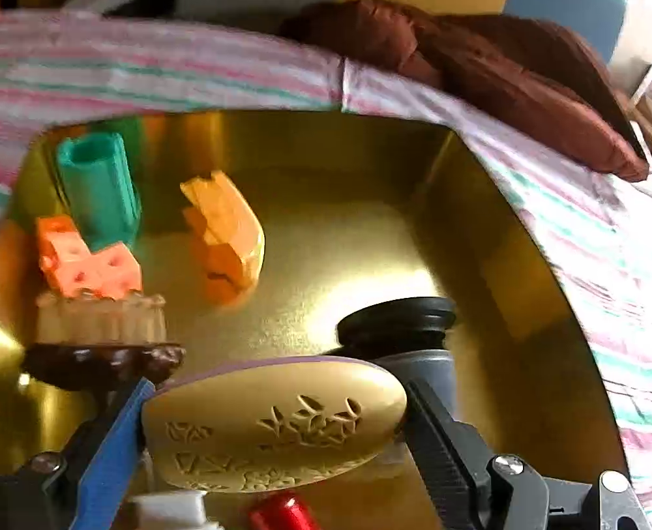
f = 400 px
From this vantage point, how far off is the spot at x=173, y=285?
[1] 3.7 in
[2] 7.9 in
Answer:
2
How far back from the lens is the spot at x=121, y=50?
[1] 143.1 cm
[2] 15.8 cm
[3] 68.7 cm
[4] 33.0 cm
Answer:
4
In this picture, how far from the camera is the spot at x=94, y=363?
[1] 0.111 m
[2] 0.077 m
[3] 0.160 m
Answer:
1
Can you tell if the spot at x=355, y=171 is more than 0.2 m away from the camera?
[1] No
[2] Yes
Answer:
2
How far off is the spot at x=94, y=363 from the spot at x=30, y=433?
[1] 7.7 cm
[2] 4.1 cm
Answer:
1
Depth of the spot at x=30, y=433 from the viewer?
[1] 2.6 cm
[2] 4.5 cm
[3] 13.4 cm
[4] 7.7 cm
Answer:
3
